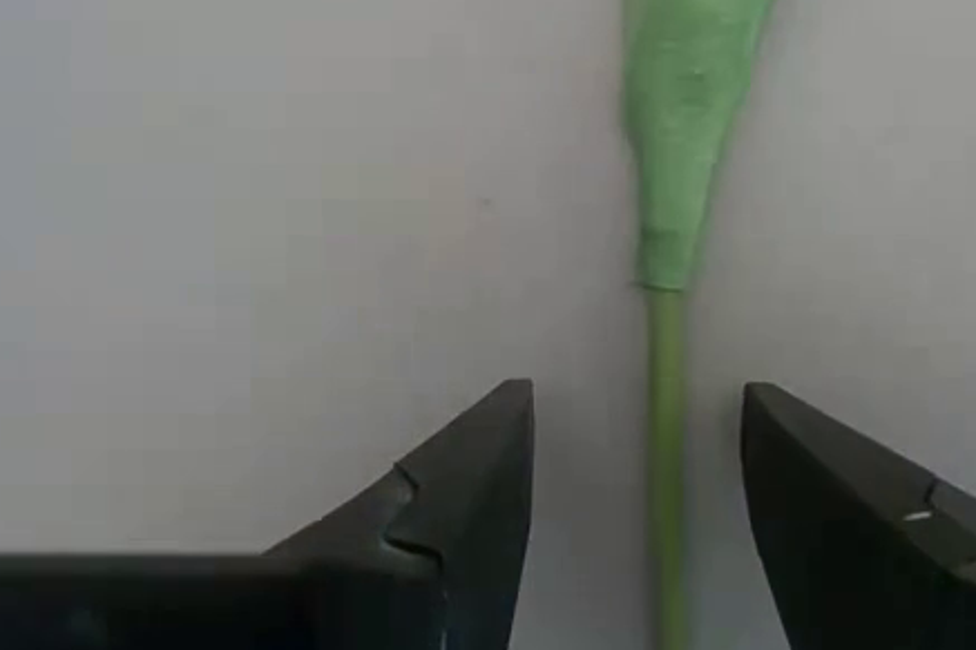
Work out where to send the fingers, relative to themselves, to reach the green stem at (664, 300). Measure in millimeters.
Right: 3 mm, up: 15 mm, forward: 5 mm.
